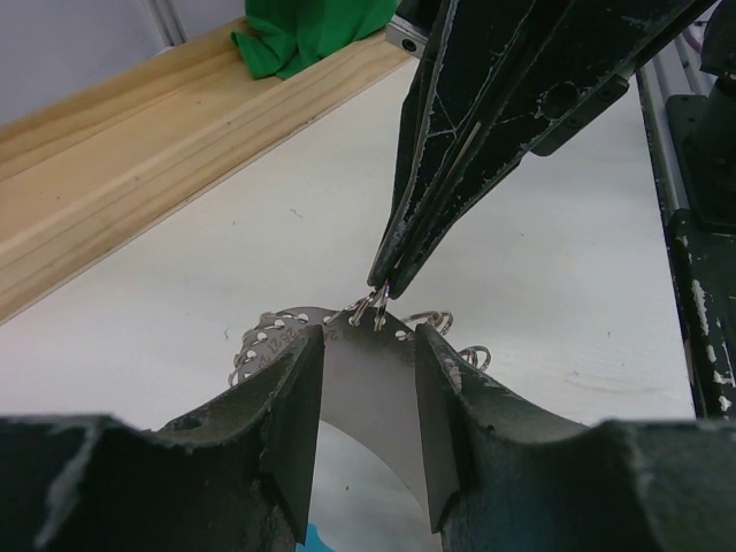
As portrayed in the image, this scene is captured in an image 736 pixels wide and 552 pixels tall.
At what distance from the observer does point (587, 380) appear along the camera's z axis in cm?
27.6

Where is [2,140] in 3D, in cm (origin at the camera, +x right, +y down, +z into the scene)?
(-40.8, -14.7, 48.6)

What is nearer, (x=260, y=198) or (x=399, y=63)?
(x=260, y=198)

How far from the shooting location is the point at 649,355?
282 mm

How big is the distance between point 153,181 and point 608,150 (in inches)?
16.75

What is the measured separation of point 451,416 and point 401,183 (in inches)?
4.21

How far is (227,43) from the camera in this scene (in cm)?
62.2

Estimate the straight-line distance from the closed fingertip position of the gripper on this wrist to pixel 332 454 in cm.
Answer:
14.4

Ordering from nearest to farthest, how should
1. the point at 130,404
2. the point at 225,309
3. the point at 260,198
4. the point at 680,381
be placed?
1. the point at 680,381
2. the point at 130,404
3. the point at 225,309
4. the point at 260,198

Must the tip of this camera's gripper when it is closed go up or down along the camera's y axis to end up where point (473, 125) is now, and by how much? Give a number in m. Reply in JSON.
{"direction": "up", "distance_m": 0.060}

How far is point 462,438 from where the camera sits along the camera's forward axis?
6.4 cm

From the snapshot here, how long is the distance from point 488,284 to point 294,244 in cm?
16.4

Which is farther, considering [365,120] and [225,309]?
[365,120]

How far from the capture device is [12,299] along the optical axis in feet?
1.17

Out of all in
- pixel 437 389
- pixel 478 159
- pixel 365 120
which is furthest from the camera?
pixel 365 120

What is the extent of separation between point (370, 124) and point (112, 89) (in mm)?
326

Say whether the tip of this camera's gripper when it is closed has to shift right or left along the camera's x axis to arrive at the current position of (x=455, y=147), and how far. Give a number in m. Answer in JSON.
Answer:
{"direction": "right", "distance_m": 0.025}

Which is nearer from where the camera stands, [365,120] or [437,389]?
[437,389]

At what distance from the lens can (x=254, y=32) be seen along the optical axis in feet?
2.02

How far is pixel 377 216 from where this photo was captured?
0.40 meters

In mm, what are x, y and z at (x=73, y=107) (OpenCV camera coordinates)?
(-355, -197, 521)

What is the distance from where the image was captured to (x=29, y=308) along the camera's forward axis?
367 millimetres

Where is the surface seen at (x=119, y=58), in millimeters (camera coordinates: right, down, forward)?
(-396, -336, 686)

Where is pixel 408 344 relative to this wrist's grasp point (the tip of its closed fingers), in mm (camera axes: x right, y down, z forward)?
(15, 6, 13)

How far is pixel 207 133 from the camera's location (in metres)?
0.42

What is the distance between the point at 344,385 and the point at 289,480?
88mm

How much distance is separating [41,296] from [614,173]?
0.51 metres
